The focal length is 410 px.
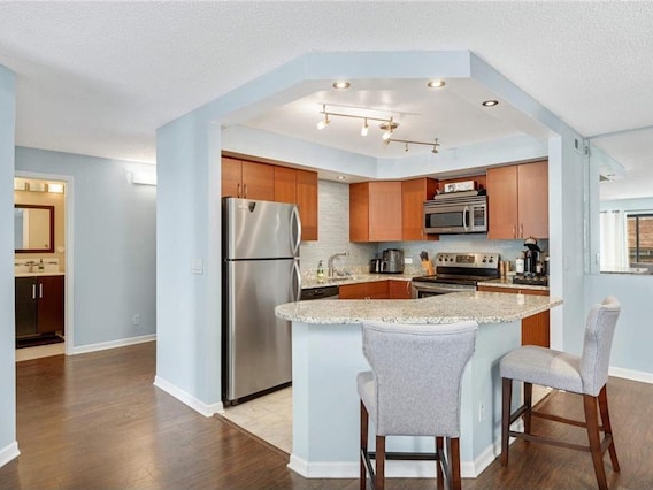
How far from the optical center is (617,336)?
4.07 metres

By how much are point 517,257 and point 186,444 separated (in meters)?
3.94

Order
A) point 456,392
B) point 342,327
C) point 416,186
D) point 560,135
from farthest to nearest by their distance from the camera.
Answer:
point 416,186
point 560,135
point 342,327
point 456,392

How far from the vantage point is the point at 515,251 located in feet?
15.8

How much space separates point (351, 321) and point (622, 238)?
11.6 ft

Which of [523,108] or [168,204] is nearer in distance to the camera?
[523,108]

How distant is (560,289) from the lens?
3658 mm

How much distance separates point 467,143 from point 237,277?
282 cm

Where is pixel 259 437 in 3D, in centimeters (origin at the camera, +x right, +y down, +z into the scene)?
(-45, 128, 274)

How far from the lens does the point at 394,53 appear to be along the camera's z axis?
2277 millimetres

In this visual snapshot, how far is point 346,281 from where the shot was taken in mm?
4734

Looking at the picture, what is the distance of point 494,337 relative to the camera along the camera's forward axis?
8.14ft

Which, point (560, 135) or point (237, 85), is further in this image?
point (560, 135)

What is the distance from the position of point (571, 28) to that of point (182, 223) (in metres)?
2.92

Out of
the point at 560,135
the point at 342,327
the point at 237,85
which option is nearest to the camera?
the point at 342,327

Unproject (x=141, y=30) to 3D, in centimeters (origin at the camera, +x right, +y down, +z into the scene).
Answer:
(-93, -108, 207)

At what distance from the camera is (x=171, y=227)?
3577 millimetres

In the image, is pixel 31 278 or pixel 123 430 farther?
pixel 31 278

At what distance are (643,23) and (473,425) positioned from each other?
2.21m

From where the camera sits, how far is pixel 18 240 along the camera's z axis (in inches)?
223

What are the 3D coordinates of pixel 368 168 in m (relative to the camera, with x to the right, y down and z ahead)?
(0.52, -0.94, 5.13)

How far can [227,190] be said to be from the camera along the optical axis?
3722 mm

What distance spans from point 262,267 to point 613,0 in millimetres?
2750
